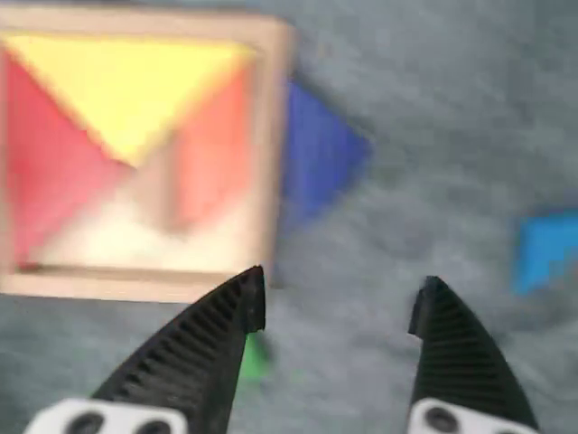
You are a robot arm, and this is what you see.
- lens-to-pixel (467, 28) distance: 162 millimeters.
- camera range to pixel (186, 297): 188 millimeters.
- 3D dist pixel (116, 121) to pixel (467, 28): 144 millimeters.
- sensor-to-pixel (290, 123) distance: 166 millimeters.
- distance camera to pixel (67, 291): 187 millimeters.
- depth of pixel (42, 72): 164 millimeters.
